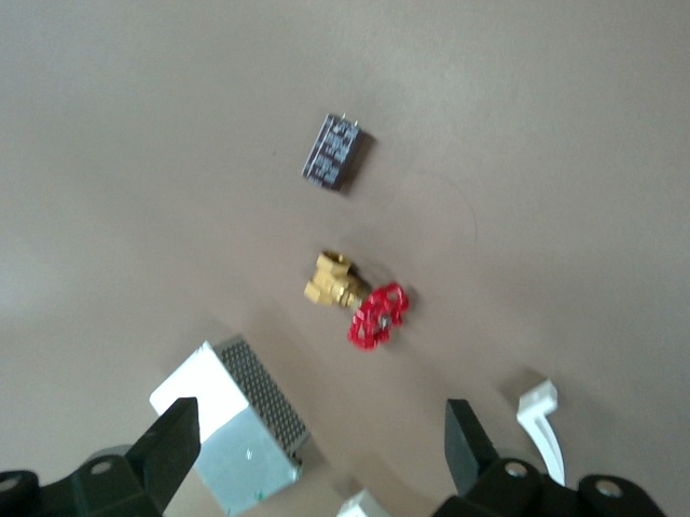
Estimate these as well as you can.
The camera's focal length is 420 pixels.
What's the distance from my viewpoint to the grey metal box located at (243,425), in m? approx. 0.334 m
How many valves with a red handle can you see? Just one
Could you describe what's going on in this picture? Several small items are spread out on a plain beige-grey surface, including a brass valve with a red handle, a dark rectangular component with metal pins, a silvery metal box with a perforated side, and a curved white piece. Two black gripper fingers reach in from the bottom of the view.
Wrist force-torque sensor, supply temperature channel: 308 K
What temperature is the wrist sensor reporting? The wrist sensor is reporting 308 K.
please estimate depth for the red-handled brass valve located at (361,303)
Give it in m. approx. 0.285 m
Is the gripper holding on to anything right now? No, it's holding nothing
